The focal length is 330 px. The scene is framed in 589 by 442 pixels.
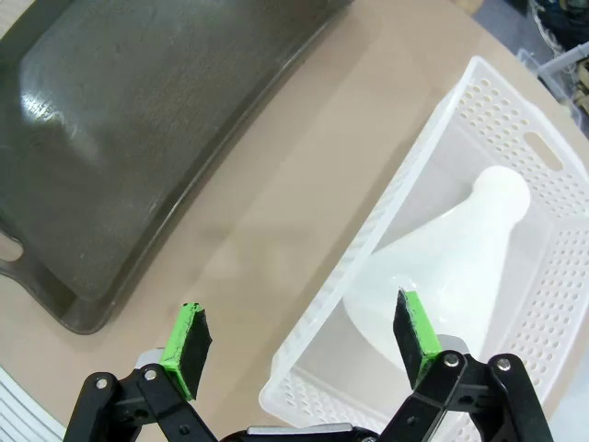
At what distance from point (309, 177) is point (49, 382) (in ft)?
0.969

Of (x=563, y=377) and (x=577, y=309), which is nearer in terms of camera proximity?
(x=577, y=309)

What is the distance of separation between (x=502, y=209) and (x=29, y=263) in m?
0.405

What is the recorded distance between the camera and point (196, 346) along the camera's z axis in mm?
118

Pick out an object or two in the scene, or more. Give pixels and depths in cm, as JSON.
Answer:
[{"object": "tray", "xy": [137, 120], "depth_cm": 24.3}]

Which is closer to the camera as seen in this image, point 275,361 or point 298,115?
point 275,361

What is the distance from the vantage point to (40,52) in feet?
0.755

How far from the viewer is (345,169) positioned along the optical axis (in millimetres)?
266

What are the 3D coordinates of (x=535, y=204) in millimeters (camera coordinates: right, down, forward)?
(256, -26, 291)

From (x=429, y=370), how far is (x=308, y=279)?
0.571 feet

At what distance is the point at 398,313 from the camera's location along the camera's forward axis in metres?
0.132

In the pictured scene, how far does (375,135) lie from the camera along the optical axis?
0.891 ft

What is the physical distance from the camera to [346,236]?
26.3cm

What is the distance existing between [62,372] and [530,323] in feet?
1.420

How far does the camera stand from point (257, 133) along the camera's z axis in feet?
0.843

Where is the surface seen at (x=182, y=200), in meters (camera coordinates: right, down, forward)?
(-0.086, -0.022, 0.245)

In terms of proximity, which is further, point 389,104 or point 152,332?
point 389,104

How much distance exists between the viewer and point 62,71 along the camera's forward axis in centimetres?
23.4
